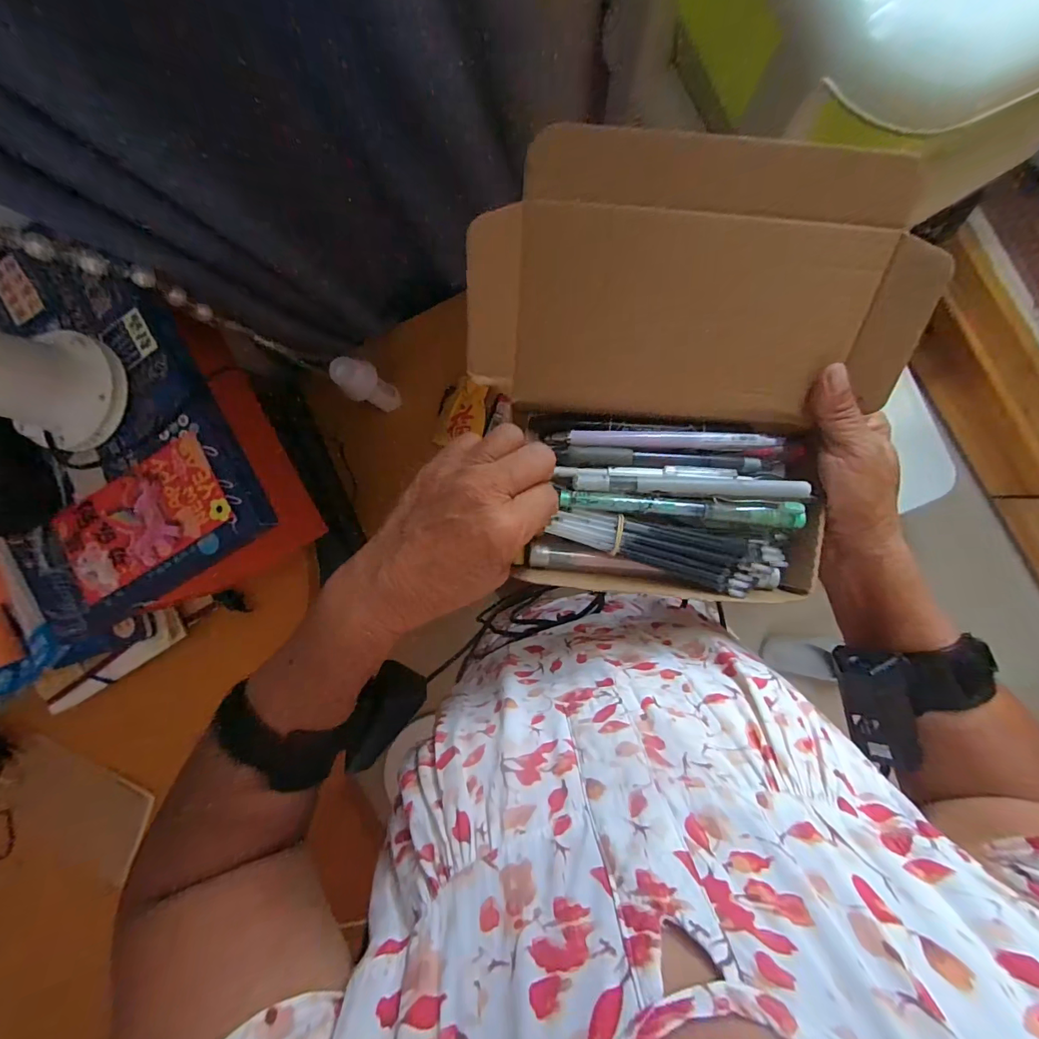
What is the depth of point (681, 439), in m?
0.27
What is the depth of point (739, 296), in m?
0.20
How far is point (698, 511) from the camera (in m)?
0.26
